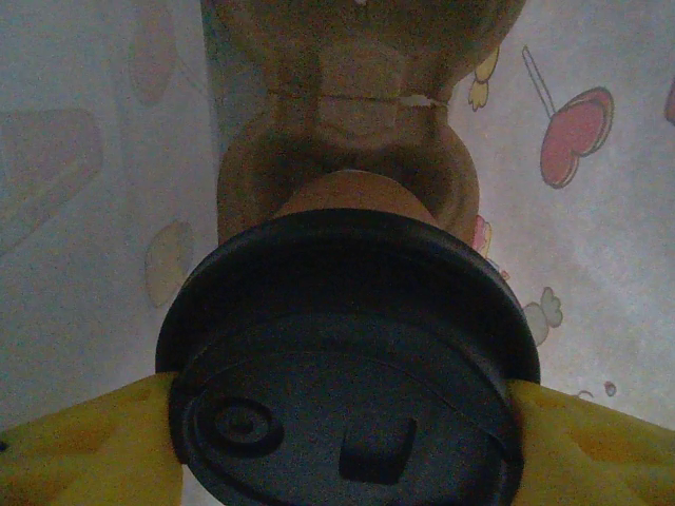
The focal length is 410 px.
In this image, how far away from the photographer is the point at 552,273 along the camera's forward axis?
130mm

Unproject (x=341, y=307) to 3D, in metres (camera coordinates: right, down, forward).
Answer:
(0.001, 0.009, 0.067)

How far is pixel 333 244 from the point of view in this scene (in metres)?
0.075

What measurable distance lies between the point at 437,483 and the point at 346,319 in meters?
0.041

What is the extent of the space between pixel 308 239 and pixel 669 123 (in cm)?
8.7

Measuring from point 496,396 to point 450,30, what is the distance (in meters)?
0.137

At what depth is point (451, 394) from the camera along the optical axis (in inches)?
2.67

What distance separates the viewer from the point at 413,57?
0.156 m

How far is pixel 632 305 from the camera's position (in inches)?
4.07

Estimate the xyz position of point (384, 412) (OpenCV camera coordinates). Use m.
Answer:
(0.008, 0.028, 0.073)

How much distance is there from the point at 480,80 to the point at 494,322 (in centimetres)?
14.3

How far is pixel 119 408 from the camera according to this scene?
76 millimetres

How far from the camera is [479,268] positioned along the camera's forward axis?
0.076 meters

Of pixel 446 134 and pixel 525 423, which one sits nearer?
pixel 525 423

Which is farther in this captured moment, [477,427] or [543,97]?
[543,97]

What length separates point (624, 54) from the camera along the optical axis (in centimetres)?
10.5

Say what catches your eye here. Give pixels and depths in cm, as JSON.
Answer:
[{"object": "brown pulp cup carrier", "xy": [348, 105], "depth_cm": 15.8}]

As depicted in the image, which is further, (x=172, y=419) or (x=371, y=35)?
(x=371, y=35)
